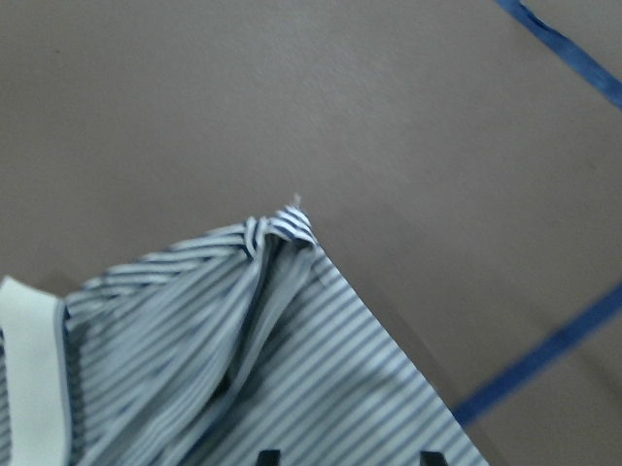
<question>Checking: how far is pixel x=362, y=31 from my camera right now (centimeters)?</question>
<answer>25.0</answer>
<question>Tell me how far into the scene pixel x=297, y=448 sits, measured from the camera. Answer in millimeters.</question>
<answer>213</answer>
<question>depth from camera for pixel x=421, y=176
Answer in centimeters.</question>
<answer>22.7</answer>
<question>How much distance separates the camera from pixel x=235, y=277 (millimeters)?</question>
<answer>230</answer>
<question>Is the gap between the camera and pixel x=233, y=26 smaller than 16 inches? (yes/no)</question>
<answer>yes</answer>
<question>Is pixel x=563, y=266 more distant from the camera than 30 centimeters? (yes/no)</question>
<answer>no</answer>
